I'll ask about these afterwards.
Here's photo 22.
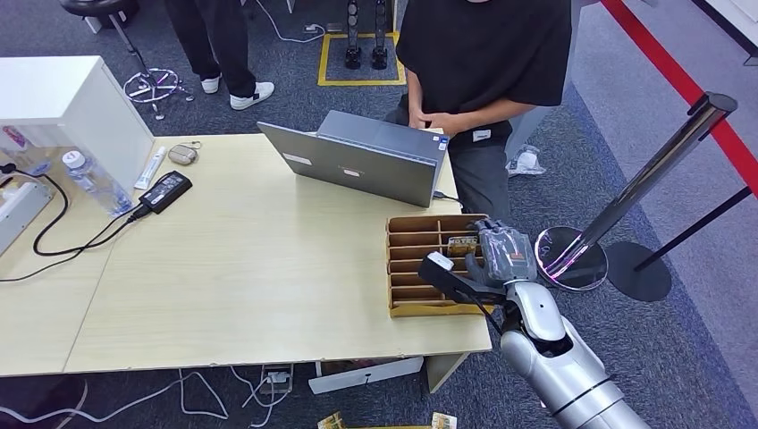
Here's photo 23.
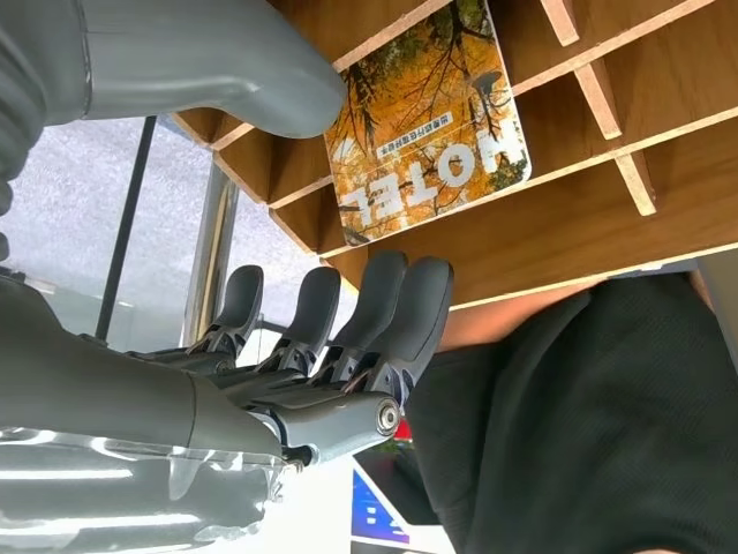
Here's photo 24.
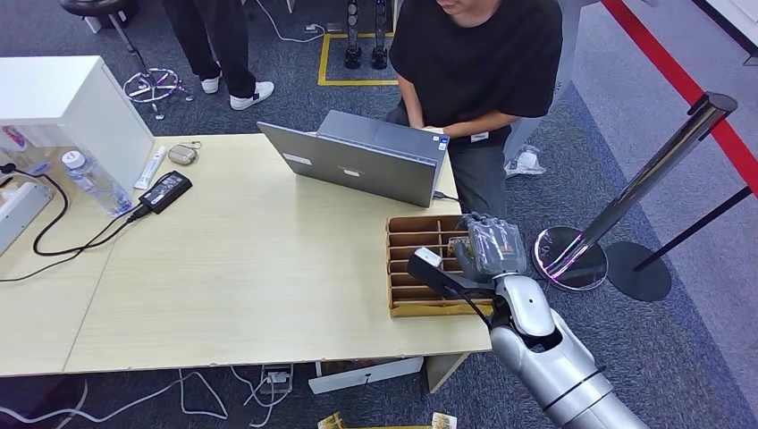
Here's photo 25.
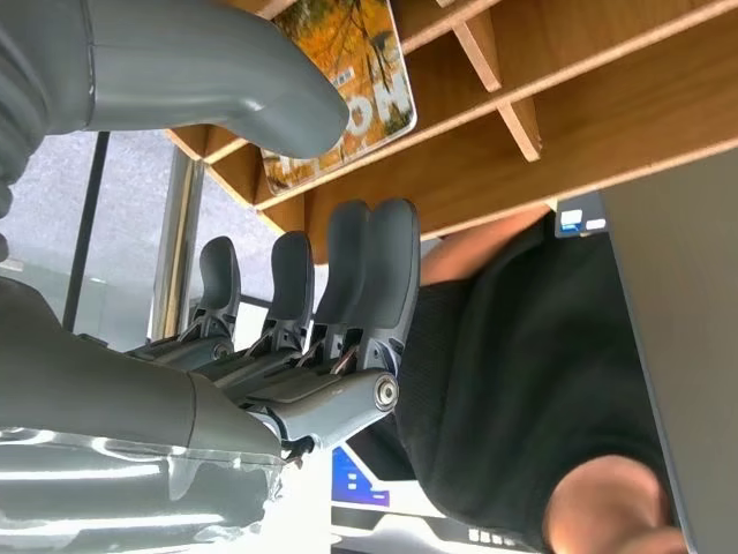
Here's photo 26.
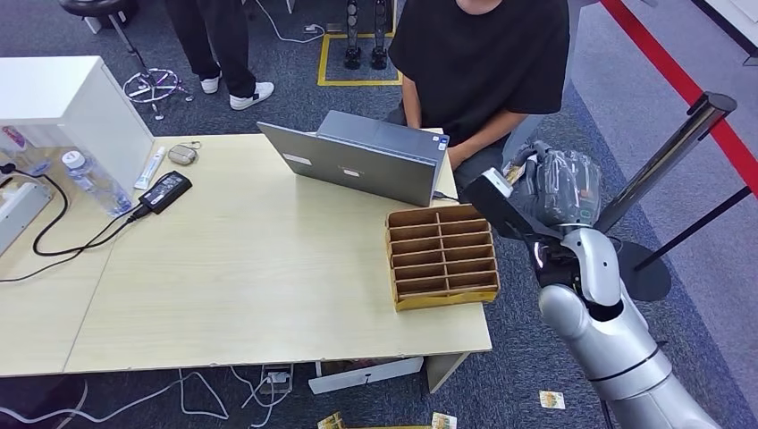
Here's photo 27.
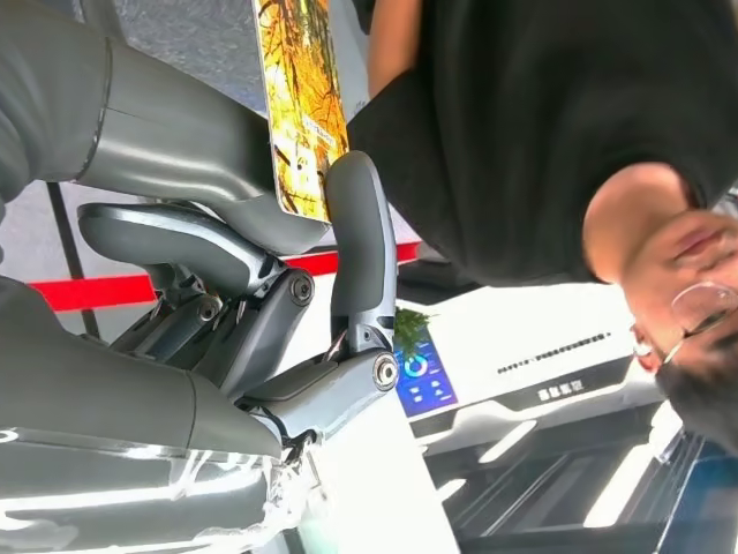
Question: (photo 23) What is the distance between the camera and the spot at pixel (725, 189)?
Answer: Maybe 0.129 meters.

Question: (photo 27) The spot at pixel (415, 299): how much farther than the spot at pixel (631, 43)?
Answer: 0.489 meters farther.

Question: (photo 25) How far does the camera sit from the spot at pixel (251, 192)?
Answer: Its depth is about 0.193 meters.

